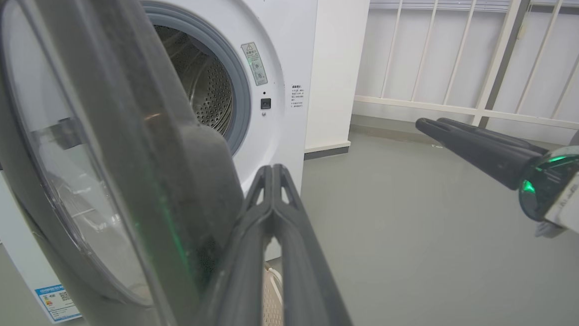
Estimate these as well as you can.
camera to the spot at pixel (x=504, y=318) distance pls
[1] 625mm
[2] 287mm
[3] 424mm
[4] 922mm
[1]
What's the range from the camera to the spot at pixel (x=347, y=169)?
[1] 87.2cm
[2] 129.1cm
[2]
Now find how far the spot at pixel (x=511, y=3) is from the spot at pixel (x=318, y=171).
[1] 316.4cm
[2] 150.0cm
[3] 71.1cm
[2]
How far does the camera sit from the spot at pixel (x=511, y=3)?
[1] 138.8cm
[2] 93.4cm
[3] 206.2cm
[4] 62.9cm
[1]
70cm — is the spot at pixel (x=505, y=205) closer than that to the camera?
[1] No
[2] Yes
[1]
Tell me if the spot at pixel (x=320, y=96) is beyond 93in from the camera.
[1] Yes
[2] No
[2]
